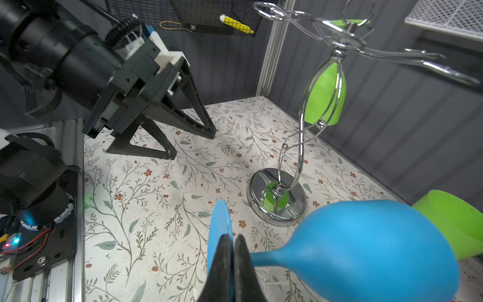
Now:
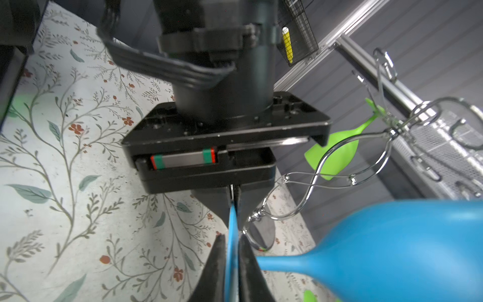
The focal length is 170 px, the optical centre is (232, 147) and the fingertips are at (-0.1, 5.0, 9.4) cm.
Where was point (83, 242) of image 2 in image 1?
[139, 262]
